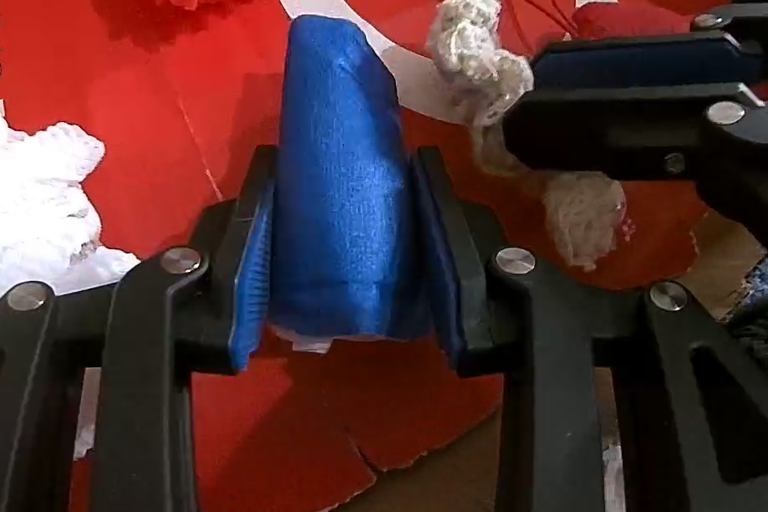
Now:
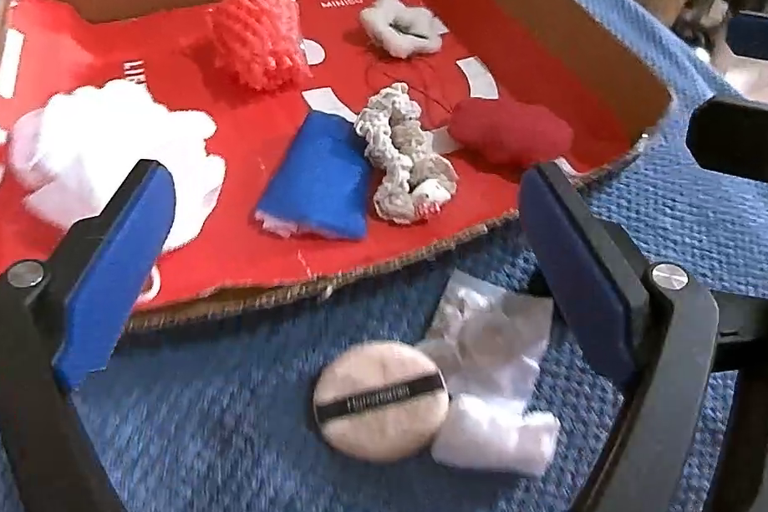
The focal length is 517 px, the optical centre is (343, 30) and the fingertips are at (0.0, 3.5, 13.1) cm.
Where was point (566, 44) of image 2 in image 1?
out of view
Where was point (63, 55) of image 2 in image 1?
out of view
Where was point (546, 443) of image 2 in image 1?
out of view
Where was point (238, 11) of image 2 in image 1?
out of view
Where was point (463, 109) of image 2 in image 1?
[592, 22]
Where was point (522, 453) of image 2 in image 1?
out of view
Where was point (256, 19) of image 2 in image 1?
out of view
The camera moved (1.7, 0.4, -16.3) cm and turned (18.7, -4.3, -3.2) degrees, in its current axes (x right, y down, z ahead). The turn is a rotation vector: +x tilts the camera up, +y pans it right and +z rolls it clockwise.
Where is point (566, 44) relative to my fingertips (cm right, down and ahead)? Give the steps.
Same point in image 1: out of view, so can't triangulate
Depth ≈ 32.2 cm
Right of the camera ≈ 14.8 cm
Down from the camera ≈ 1.0 cm
From the fingertips = (right, down, depth) − fingertips = (14.8, 1.0, 32.2) − (0.0, 3.5, 13.1) = (14.8, -2.5, 19.1) cm
Would closing now pinch that exact spot? no
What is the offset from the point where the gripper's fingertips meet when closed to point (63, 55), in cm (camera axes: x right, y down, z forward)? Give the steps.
Same point in image 1: out of view, so can't triangulate
Depth ≈ 30.5 cm
Right of the camera ≈ -18.5 cm
Down from the camera ≈ 1.7 cm
From the fingertips = (right, down, depth) − fingertips = (-18.5, 1.7, 30.5) − (0.0, 3.5, 13.1) = (-18.5, -1.8, 17.4) cm
Would closing now pinch that exact spot? no
